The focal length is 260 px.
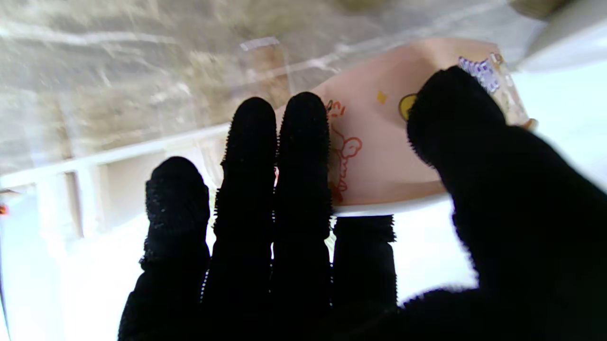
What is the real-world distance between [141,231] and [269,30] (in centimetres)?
56.5

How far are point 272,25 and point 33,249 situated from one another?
0.846m

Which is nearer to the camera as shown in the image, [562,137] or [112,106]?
[112,106]

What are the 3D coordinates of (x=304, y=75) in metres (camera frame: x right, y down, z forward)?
(0.009, -0.096, 0.263)

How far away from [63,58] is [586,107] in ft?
2.510

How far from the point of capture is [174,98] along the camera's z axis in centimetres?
25.9

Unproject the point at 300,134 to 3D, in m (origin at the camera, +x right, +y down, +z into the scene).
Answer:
(0.002, -0.014, 0.103)

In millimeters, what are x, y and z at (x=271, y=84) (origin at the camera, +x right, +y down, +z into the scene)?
(-25, -89, 271)

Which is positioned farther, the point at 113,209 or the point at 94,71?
the point at 113,209

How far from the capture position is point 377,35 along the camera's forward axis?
7.99 inches

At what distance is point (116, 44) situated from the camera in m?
0.149

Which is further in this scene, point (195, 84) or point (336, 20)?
point (195, 84)

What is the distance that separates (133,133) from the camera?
14.24 inches

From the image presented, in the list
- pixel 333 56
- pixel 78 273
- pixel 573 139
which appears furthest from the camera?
pixel 78 273

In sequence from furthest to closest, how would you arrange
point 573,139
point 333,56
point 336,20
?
point 573,139 > point 333,56 > point 336,20

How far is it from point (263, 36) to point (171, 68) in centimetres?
7.6

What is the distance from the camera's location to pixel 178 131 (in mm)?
412

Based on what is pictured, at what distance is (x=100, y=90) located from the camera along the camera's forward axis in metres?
0.206

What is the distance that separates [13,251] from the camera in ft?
2.104

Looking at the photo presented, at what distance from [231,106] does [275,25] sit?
7.04 inches

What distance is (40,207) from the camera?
22.82 inches

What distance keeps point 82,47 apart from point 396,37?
8.66 inches

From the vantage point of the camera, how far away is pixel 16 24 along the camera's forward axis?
11.6cm
